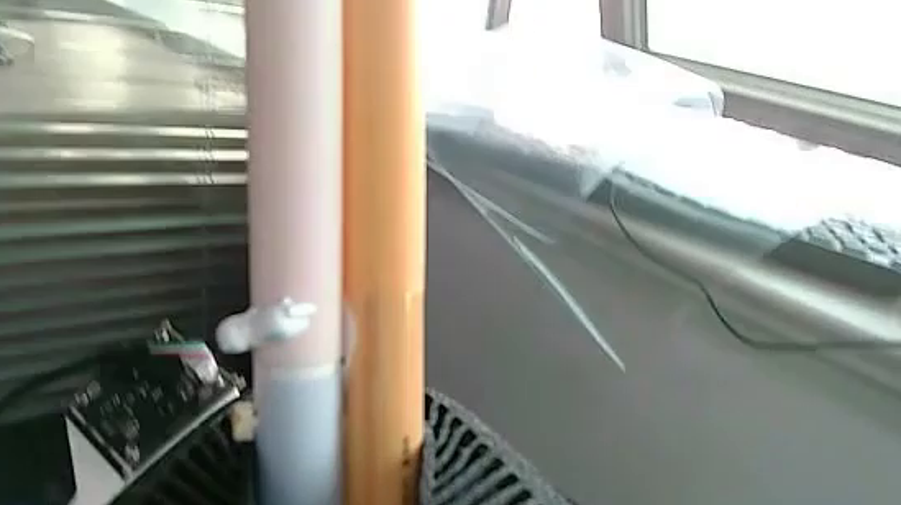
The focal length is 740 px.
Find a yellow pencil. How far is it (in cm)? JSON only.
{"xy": [379, 210], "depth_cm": 10.0}
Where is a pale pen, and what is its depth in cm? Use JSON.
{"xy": [291, 130], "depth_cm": 9.4}
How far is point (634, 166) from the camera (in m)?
0.59
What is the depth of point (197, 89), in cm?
69.8
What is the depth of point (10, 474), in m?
0.62
